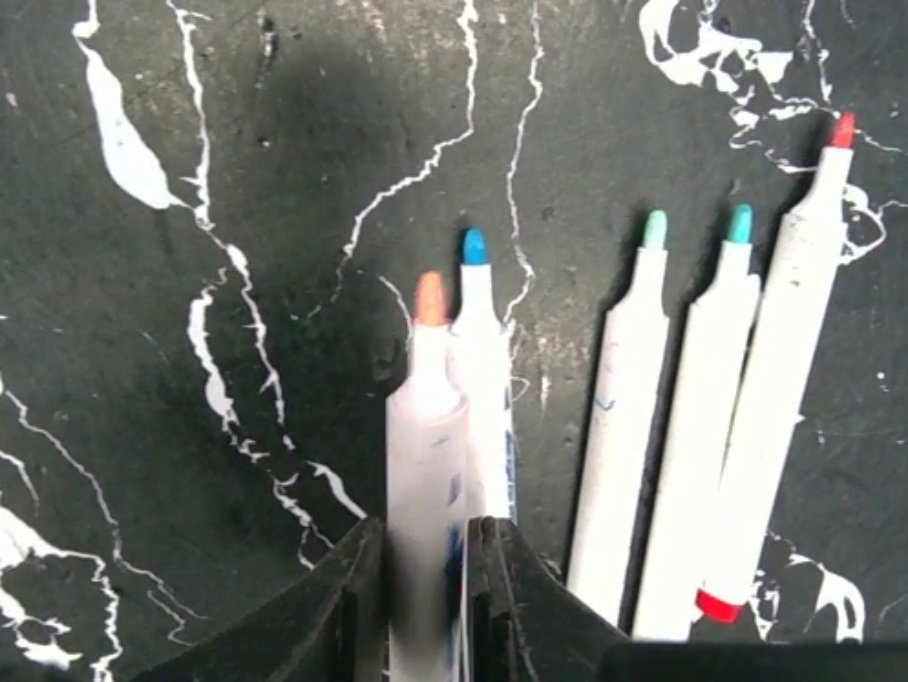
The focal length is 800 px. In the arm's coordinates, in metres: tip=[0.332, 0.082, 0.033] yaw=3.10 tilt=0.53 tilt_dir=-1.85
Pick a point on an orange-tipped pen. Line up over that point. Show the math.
Orange-tipped pen: at (426, 417)
Where the gripper would land: (428, 534)
Offset right in the image: about 0.000 m
Offset up in the image: about 0.024 m
Image right, in the arm's axes = (cos(yaw), sin(yaw)) = (cos(3.10), sin(3.10)) = (-0.999, 0.042)
Image up, in the arm's axes = (-sin(yaw), cos(yaw)) = (-0.042, -0.999)
Move = offset right * image right + offset up * image up = 0.000 * (-0.999, 0.042) + 0.024 * (-0.042, -0.999) = (-0.001, -0.024) m
Goal = tip + move = (0.332, 0.082) + (-0.001, -0.024) = (0.331, 0.058) m
Length of the move = sqrt((-0.001)^2 + (-0.024)^2) = 0.024 m
Lined up already (within 0.02 m)? 0.024 >= 0.02, so no
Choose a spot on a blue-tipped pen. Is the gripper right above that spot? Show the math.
Blue-tipped pen: at (486, 399)
Where the gripper would land: (428, 534)
Offset right in the image: about 0.014 m
Offset up in the image: about 0.021 m
Image right, in the arm's axes = (cos(yaw), sin(yaw)) = (cos(3.10), sin(3.10)) = (-0.999, 0.042)
Image up, in the arm's axes = (-sin(yaw), cos(yaw)) = (-0.042, -0.999)
Move = offset right * image right + offset up * image up = 0.014 * (-0.999, 0.042) + 0.021 * (-0.042, -0.999) = (-0.015, -0.020) m
Goal = tip + move = (0.332, 0.082) + (-0.015, -0.020) = (0.317, 0.062) m
Length of the move = sqrt((-0.015)^2 + (-0.020)^2) = 0.025 m
Lined up (within 0.02 m)? 0.025 >= 0.02, so no
